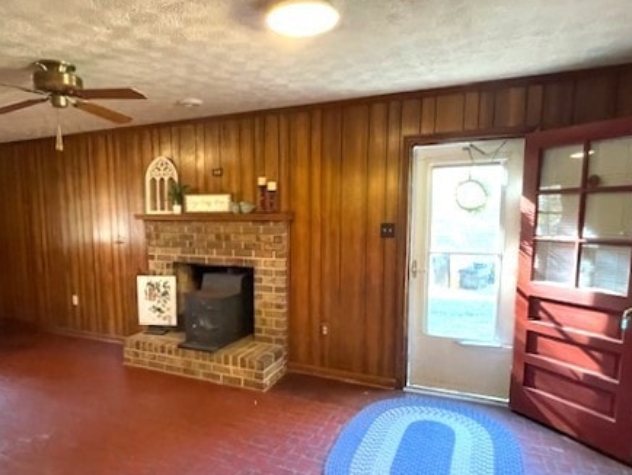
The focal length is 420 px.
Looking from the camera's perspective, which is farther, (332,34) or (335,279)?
(335,279)

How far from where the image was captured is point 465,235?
3586 mm

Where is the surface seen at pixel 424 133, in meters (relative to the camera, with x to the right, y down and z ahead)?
(0.83, -0.81, 3.50)

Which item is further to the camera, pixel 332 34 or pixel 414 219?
pixel 414 219

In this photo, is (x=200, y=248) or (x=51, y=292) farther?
(x=51, y=292)

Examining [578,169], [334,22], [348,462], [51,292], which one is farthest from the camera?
[51,292]

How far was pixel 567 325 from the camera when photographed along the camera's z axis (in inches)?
117

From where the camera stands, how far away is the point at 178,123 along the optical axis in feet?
14.0

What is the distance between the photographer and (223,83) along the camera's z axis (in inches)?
122

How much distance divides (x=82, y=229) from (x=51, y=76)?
9.30ft

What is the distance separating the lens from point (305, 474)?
2.38 metres

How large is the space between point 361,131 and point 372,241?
0.92 m

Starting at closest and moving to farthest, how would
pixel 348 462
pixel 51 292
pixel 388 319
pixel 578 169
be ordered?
pixel 348 462
pixel 578 169
pixel 388 319
pixel 51 292

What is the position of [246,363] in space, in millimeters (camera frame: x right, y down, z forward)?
(-602, 1085, 3530)

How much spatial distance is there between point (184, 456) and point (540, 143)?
311 centimetres

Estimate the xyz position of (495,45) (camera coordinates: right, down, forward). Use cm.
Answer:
(100, -107, 260)

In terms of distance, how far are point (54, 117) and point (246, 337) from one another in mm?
2818

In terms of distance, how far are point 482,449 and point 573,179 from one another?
6.01 ft

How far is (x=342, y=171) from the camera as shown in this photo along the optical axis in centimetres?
374

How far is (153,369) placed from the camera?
3862mm

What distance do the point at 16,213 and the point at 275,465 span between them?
494 centimetres

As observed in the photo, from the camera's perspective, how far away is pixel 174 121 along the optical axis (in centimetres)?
425

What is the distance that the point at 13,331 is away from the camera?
507 cm
